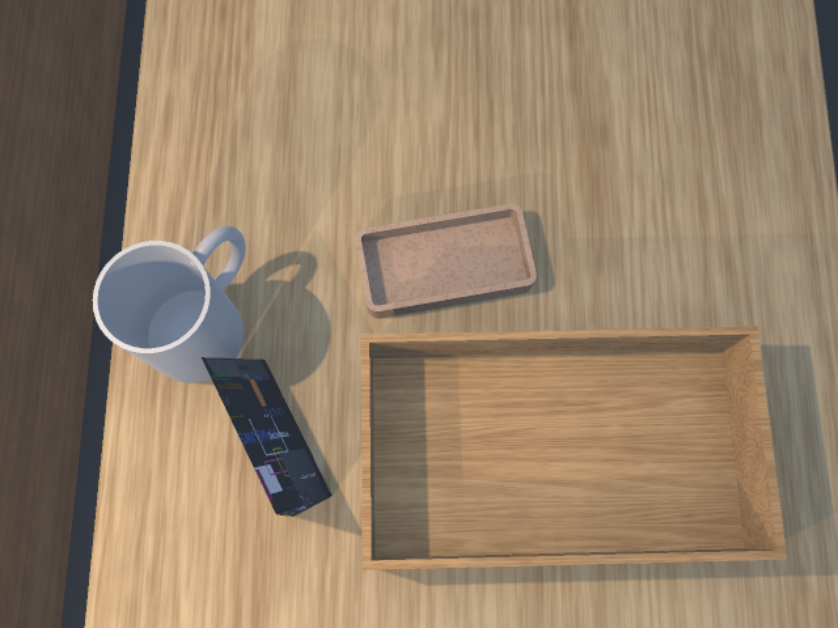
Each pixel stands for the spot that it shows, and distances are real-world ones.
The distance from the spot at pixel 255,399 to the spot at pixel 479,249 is 20.1 cm.
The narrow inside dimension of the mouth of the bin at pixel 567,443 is 14.0 cm.
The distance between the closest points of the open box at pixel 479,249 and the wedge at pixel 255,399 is 8.4 cm.
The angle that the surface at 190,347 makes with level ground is 90°.
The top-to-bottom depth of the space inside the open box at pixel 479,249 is 1.7 cm.
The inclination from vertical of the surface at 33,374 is 0°.
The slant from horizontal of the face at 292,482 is 69°.
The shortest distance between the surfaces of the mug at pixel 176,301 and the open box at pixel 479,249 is 8.0 cm.
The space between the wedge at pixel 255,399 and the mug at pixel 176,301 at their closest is 0.6 cm.
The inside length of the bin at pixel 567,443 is 25.6 cm.
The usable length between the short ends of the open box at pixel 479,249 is 11.7 cm.
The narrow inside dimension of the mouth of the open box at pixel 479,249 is 5.6 cm.
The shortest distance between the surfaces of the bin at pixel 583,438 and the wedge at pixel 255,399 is 2.4 cm.
